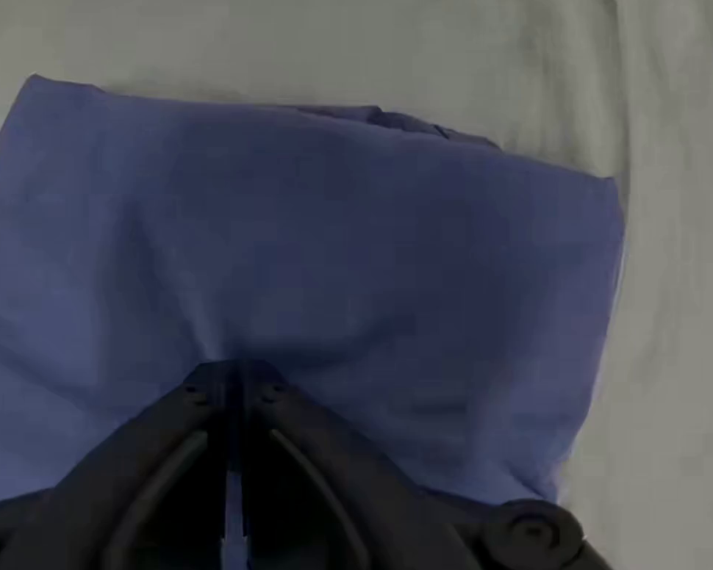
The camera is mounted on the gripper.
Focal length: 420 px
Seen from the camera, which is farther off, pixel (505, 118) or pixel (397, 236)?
pixel (505, 118)
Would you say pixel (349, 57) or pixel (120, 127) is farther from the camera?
pixel (349, 57)
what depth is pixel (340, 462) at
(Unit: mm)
73
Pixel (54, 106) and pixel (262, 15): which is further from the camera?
pixel (262, 15)
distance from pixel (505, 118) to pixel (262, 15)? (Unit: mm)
110
